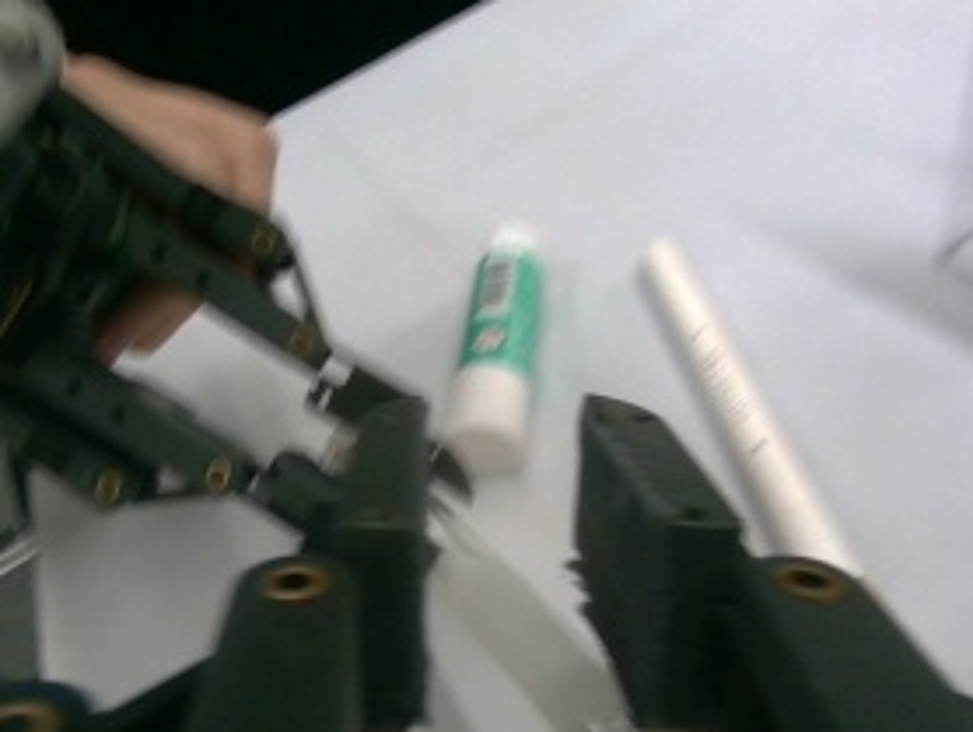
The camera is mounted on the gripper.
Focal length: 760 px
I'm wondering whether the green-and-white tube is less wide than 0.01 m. no
